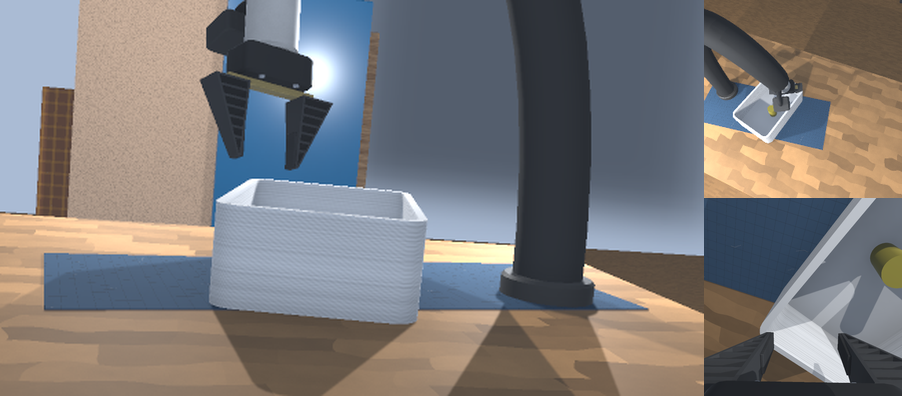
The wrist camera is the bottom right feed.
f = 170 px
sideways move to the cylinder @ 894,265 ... Right 8 centimeters.
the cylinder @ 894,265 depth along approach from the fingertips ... 3 centimeters.
